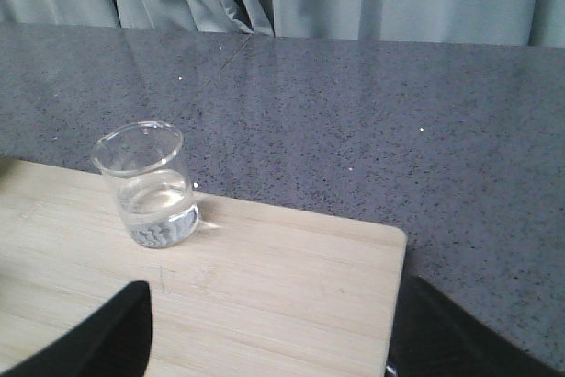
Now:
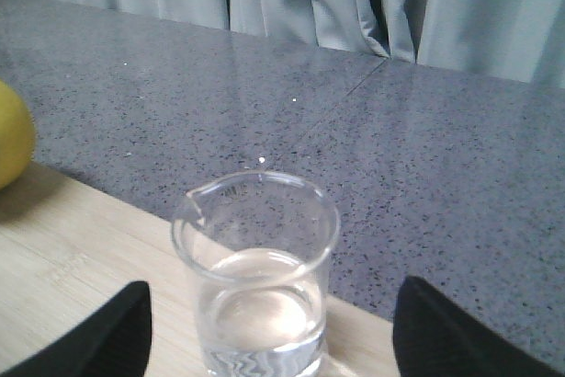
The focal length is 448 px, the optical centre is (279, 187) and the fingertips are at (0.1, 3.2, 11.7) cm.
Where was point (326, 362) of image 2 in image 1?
[200, 223]
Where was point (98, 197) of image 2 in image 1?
[41, 167]
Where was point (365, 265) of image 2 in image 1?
[231, 178]
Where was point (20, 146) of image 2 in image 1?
out of view
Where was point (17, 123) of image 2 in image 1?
out of view
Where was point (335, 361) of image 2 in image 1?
[205, 222]
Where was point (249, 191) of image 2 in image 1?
[136, 136]
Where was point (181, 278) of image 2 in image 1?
[110, 201]
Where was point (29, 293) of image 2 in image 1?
[9, 228]
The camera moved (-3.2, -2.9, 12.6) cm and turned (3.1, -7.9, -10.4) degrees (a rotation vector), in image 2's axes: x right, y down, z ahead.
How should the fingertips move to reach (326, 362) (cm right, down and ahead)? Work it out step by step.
Match in image 1: (200, 223)
Lens distortion: small
Without the rotation = (200, 223) rotated by (-3.1, 7.9, 10.4) degrees = (255, 237)
Disparity in y = 237 - 362 = -125 px
Pixels from centre = 237 - 187 = 50 px
Depth = (focal length * move down - pixels from centre * move ahead) / disparity = (448 * (-2.9) - 50 * 12.6) / (-125) = (-1299.2 - 630) / (-125) = -1929.2 / (-125) = 15.4 cm
Right of the camera = (x - centre x) * depth / focal length = (326 - 279) * 15.4 / 448 = 1.6 cm
Down from the camera = (y - centre y) * depth / focal length = (362 - 187) * 15.4 / 448 = 6.0 cm
From the fingertips = (right, down, depth) - fingertips = (1.6, 6.0, 15.4) - (0.1, 3.2, 11.7) = (1.5, 2.8, 3.7) cm
Would closing now pinch that exact spot? no
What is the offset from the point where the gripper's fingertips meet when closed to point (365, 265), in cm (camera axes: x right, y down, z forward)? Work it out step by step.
Match in image 1: (231, 178)
Lens distortion: small
Without the rotation = (231, 178) rotated by (-3.1, 7.9, 10.4) degrees = (293, 199)
Disparity in x = 293 - 365 = -72 px
Pixels from centre = 293 - 279 = 14 px
Depth = (focal length * move right - pixels from centre * move ahead) / disparity = (448 * (-3.2) - 14 * 12.6) / (-72) = (-1433.6 - 176.4) / (-72) = -1610 / (-72) = 22.4 cm
Right of the camera = (x - centre x) * depth / focal length = (365 - 279) * 22.4 / 448 = 4.3 cm
Down from the camera = (y - centre y) * depth / focal length = (265 - 187) * 22.4 / 448 = 3.9 cm
From the fingertips = (right, down, depth) - fingertips = (4.3, 3.9, 22.4) - (0.1, 3.2, 11.7) = (4.2, 0.7, 10.7) cm
Would closing now pinch that exact spot? no
